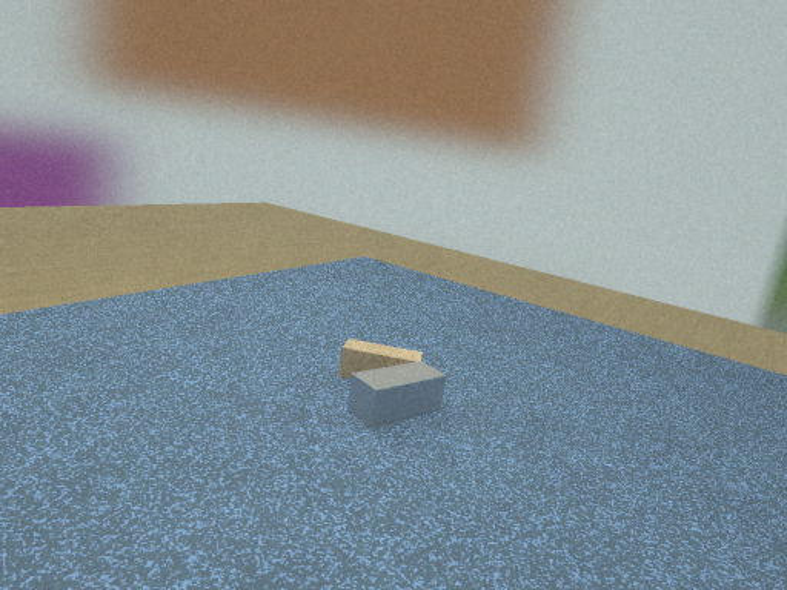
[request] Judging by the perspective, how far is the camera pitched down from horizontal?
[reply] 15 deg.
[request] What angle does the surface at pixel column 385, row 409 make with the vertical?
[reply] 0 deg.
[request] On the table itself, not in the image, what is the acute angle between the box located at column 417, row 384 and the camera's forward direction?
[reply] 48 deg.
